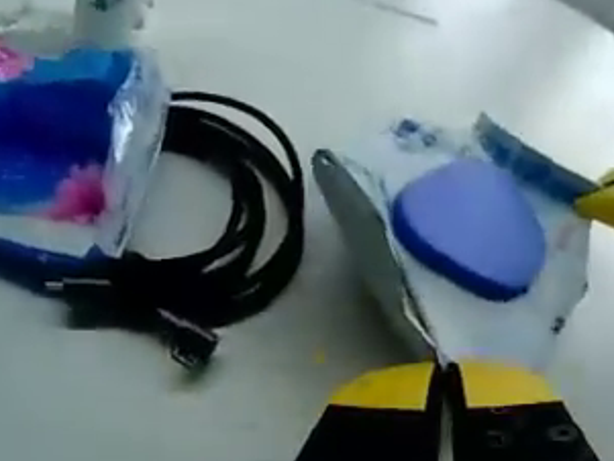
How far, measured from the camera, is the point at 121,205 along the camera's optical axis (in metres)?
0.140

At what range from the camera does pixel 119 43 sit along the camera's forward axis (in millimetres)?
224

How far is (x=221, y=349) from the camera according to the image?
0.510ft

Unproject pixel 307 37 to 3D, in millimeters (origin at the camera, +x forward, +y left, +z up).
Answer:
(308, 6, 144)

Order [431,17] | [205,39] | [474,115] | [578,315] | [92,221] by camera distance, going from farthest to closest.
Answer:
[431,17]
[474,115]
[205,39]
[578,315]
[92,221]

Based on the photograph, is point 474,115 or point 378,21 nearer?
point 474,115

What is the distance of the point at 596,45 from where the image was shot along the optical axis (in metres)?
0.737

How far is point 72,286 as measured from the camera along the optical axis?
13.4cm

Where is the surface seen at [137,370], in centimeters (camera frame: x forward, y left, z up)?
(14.1, 6.3, -4.9)

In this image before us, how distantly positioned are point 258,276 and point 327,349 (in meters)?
0.039

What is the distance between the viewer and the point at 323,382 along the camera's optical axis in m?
0.158

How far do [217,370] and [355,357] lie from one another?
55 mm

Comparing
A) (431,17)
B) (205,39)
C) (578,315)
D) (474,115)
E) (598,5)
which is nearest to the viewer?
(578,315)

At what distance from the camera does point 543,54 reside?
513mm

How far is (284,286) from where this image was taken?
0.178m

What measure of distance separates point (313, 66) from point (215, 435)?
0.238 metres

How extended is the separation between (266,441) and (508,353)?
91mm

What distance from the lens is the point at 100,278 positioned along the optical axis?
0.446 feet

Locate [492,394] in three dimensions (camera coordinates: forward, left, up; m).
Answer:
(0.086, -0.039, -0.038)

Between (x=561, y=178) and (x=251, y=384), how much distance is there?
0.688ft

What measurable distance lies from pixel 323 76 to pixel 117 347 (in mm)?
216

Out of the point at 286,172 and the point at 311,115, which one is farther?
the point at 311,115

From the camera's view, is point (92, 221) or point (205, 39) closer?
point (92, 221)
